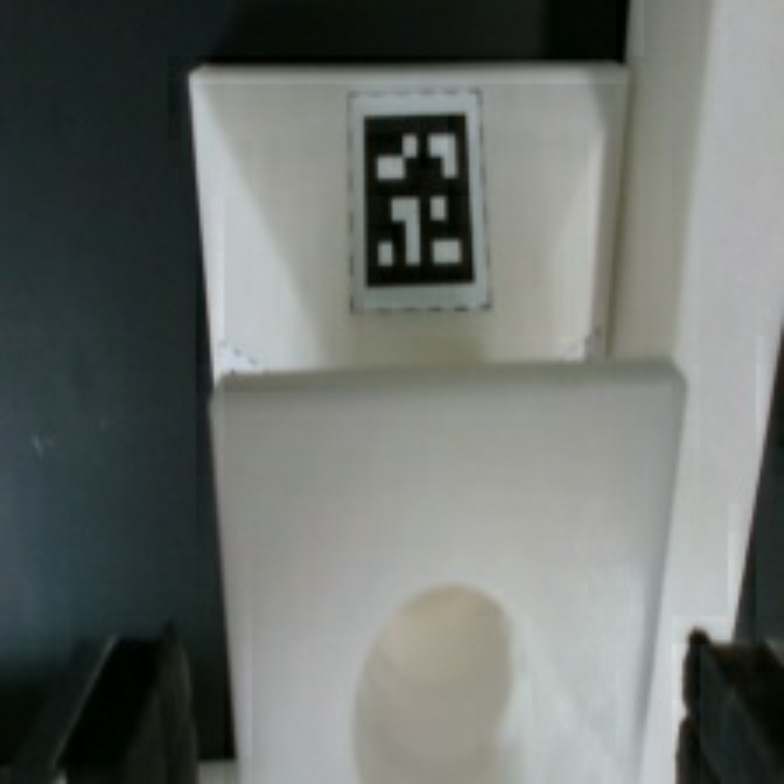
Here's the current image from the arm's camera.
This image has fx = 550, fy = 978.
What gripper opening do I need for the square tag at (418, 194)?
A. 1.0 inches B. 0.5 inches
A
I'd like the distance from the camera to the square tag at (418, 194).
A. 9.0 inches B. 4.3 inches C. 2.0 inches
B
